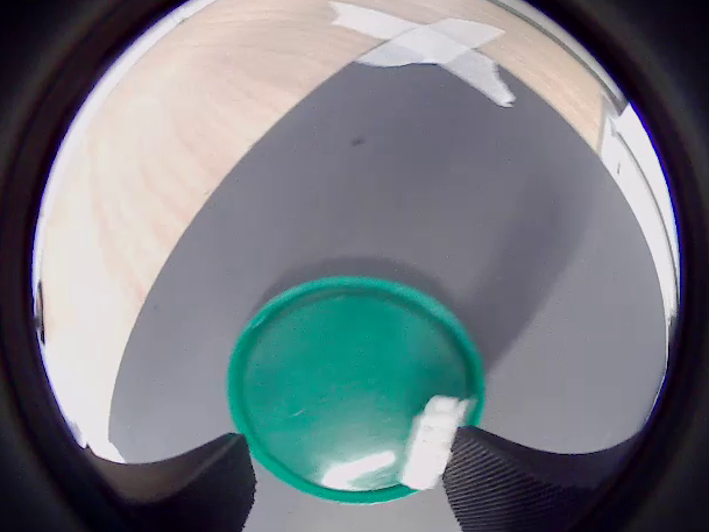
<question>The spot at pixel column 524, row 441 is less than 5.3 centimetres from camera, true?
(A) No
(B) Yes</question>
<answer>A</answer>
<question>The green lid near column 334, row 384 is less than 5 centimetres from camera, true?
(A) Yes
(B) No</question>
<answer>B</answer>
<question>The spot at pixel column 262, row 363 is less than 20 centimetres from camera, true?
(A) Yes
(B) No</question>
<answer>A</answer>
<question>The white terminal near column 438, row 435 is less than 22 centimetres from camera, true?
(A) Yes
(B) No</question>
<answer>A</answer>
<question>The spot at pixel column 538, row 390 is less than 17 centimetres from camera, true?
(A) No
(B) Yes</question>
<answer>B</answer>
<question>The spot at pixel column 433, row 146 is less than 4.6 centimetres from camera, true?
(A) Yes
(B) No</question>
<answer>B</answer>
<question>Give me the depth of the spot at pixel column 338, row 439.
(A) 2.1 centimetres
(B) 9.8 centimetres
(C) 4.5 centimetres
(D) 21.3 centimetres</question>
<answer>B</answer>
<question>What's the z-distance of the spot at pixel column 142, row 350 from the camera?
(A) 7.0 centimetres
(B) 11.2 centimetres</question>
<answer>B</answer>
